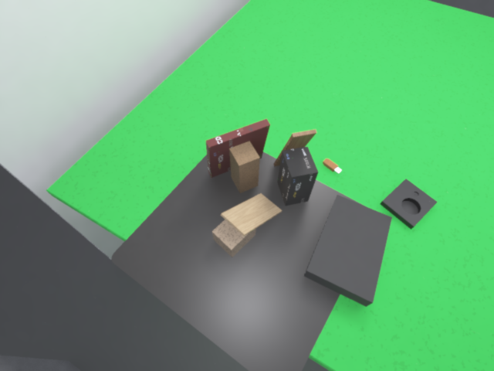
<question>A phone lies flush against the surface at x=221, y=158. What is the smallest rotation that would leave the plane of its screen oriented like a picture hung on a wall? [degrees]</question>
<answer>10 degrees</answer>
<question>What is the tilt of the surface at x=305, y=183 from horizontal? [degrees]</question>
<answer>90 degrees</answer>
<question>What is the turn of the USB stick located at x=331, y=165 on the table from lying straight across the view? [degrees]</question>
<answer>45 degrees</answer>
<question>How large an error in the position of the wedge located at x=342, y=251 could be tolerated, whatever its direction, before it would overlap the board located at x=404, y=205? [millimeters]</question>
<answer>6 mm</answer>
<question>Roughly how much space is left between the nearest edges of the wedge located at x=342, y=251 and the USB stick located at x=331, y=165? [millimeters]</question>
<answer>53 mm</answer>
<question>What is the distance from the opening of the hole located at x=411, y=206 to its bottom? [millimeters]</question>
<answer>13 mm</answer>
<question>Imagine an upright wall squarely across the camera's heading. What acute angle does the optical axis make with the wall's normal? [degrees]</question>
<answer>58 degrees</answer>
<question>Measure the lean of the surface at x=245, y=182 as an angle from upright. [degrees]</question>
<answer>0 degrees</answer>
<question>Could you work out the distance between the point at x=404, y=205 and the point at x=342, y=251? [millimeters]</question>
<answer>192 mm</answer>
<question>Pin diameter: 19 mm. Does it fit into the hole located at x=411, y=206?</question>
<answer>Yes</answer>
